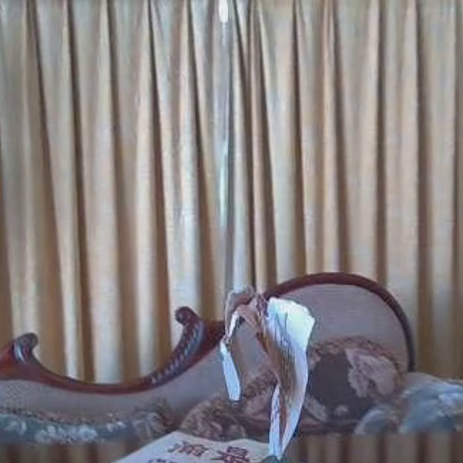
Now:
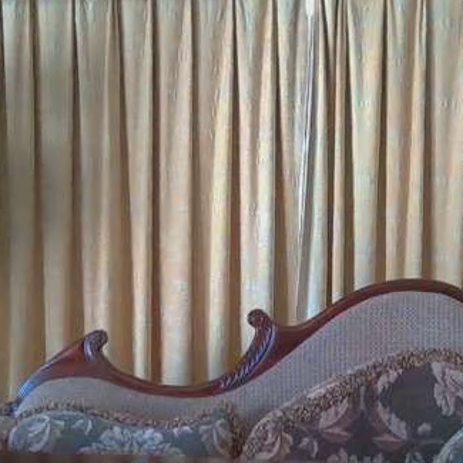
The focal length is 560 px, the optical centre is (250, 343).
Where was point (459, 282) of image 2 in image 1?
[373, 274]
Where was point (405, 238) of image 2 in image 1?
[322, 235]
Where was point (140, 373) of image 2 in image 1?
[72, 374]
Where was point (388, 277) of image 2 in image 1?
[308, 271]
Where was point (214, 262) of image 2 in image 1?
[141, 263]
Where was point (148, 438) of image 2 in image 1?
[83, 435]
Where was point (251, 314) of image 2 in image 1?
[178, 311]
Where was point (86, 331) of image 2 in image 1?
[15, 335]
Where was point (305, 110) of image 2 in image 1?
[223, 114]
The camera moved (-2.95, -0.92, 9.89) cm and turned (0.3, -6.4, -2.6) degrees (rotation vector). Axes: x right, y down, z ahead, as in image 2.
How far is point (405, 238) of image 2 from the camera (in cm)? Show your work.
In image 1: (322, 235)
Lens distortion: small
Corrected for the turn = (322, 235) rotated by (-0.3, 6.4, 2.6) degrees = (392, 241)
Shift in x = 392 - 405 = -13 px
Pixels from centre = 392 - 250 = 142 px
Depth = (focal length × move right - pixels from centre × move ahead) / shift = (560 × (-2.95) - 142 × 9.89) / (-13) = (-1652 - 1404.38) / (-13) = -3056.38 / (-13) = 235.1 cm
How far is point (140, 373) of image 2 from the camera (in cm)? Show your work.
In image 1: (72, 374)
Lens distortion: small
Corrected for the turn = (72, 374) rotated by (-0.3, 6.4, 2.6) degrees = (137, 370)
Shift in x = 137 - 140 = -3 px, too small to triangulate
Depth ≈ 245.4 cm
